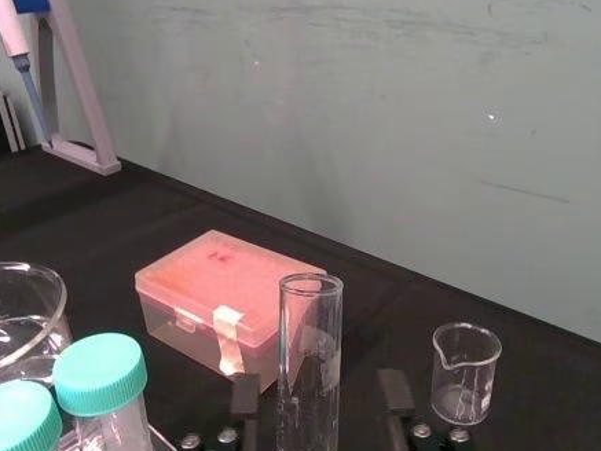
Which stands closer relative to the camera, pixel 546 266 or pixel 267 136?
pixel 546 266

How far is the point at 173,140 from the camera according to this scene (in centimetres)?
113.9

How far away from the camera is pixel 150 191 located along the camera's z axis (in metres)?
0.649

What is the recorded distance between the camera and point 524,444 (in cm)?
32.4

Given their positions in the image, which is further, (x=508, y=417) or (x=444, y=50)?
(x=444, y=50)

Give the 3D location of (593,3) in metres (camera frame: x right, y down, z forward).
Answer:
(0.302, -0.230, 0.552)

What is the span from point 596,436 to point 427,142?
482 millimetres

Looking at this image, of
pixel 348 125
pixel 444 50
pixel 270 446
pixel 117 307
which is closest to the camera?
pixel 270 446

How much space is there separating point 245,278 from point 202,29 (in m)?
0.690

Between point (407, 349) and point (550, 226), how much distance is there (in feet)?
1.232

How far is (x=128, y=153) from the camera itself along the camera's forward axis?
1.281 meters

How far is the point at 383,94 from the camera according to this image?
76.0 centimetres

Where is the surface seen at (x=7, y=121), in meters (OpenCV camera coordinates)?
(-0.859, -0.305, 1.550)

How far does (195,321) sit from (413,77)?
1.619 feet

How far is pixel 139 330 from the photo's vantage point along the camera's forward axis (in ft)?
1.395

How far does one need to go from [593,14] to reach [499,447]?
460mm

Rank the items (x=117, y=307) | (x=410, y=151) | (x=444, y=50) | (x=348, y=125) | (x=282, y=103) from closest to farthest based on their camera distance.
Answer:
(x=117, y=307) < (x=444, y=50) < (x=410, y=151) < (x=348, y=125) < (x=282, y=103)

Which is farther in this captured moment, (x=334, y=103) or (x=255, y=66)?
(x=255, y=66)

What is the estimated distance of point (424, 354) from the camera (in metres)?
0.394

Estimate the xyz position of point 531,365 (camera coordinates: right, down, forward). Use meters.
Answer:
(0.159, 0.096, 0.379)

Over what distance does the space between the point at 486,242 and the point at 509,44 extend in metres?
0.266

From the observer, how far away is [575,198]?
2.116 ft

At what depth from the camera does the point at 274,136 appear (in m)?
0.937
